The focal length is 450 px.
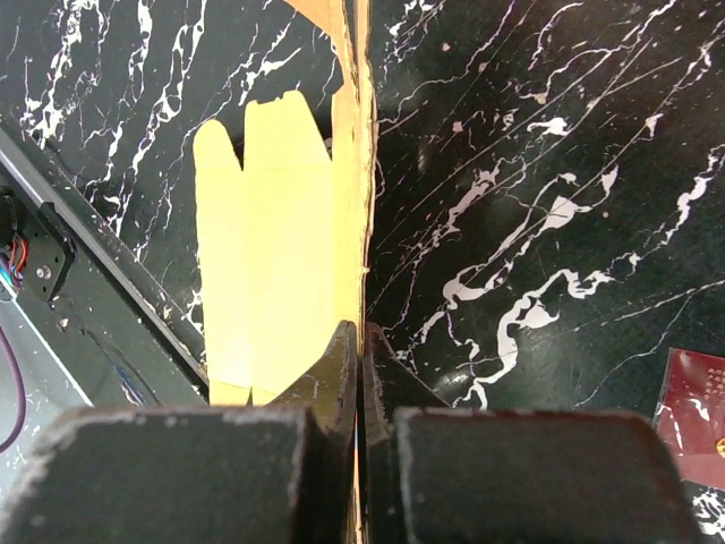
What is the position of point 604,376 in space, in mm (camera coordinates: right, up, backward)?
(135, -57, -250)

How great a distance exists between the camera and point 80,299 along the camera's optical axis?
441 mm

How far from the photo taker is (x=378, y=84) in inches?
11.37

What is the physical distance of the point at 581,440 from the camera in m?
0.033

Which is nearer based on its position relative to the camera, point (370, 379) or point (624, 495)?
point (624, 495)

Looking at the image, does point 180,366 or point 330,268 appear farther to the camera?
point 180,366

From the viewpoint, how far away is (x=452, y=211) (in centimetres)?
27.7

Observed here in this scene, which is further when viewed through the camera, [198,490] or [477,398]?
[477,398]

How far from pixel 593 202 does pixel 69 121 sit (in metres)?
0.464

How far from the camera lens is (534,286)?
26.1cm

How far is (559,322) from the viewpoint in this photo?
0.257 meters

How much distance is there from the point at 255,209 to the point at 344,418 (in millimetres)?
280

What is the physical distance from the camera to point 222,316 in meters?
0.360

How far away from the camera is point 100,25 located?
39.2 centimetres

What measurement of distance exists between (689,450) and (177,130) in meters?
0.415

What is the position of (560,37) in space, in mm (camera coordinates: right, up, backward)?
(106, 131, -242)

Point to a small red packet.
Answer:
(693,397)

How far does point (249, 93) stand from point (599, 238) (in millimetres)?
261
